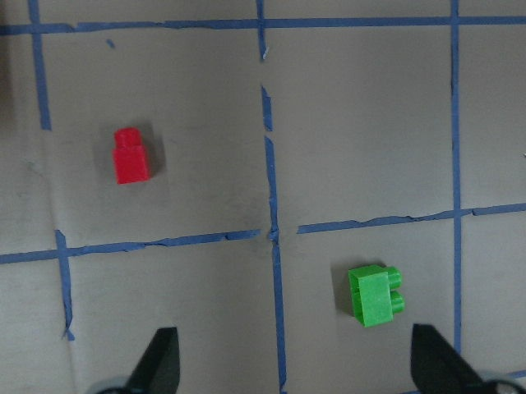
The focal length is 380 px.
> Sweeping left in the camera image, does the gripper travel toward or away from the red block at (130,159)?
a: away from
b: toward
b: toward
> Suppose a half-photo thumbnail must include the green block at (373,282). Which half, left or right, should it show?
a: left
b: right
b: right
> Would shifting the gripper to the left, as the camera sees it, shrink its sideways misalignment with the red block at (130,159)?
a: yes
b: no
a: yes
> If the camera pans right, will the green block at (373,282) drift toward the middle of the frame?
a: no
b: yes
b: yes
